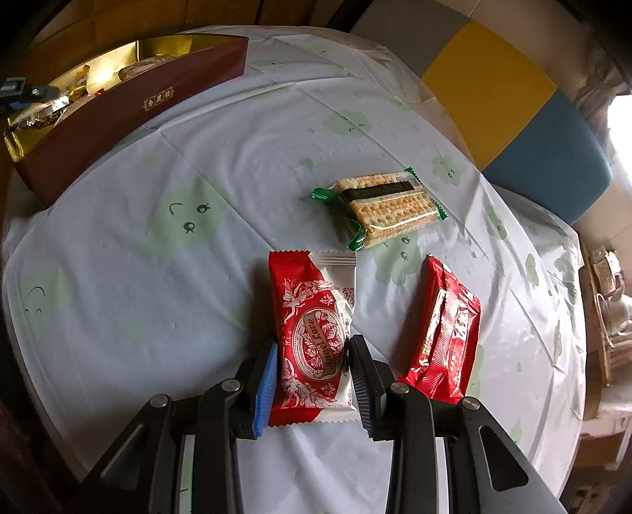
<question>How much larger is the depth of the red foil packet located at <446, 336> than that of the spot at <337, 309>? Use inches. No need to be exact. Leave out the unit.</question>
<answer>1</answer>
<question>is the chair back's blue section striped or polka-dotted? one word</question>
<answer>Plain</answer>
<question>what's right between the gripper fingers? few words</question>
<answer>a red and white snack packet</answer>
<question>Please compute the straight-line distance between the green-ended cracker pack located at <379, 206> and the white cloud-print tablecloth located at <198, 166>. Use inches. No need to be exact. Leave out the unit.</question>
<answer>5</answer>
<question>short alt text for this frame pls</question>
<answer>Gripper over wrapped snacks on a table</answer>
